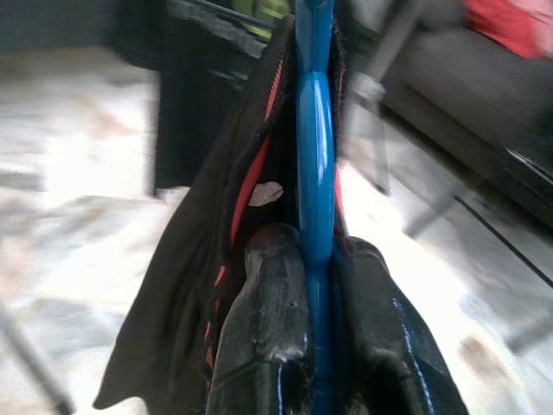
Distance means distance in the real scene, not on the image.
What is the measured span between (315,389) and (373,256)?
0.100 ft

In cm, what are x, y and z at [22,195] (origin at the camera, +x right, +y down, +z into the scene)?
(-68.0, -3.6, 92.4)

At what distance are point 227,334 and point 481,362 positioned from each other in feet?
3.543

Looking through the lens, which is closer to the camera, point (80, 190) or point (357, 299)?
point (357, 299)

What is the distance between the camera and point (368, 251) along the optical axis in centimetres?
7.9

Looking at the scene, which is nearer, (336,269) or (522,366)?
(336,269)

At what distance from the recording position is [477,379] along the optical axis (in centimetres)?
88.9

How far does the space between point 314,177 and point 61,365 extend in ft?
2.790

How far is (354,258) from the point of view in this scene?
0.252 ft

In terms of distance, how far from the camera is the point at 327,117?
8.3cm

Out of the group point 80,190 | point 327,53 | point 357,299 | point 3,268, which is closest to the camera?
point 357,299

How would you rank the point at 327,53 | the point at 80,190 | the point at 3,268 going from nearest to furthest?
the point at 327,53, the point at 3,268, the point at 80,190

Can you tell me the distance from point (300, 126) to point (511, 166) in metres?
0.948

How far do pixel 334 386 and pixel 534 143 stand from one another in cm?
101.5

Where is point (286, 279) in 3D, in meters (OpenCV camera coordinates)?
(0.001, 0.014, 0.069)

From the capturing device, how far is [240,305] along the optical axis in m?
0.067

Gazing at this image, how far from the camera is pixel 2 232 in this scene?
85.7cm

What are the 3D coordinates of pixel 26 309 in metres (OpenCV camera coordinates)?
(-0.561, 0.221, 0.775)

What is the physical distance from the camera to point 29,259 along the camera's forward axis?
0.835 meters

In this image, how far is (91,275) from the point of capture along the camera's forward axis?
844 millimetres

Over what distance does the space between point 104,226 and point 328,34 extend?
97.1cm

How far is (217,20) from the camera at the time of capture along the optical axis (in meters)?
0.542

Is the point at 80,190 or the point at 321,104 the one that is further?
the point at 80,190
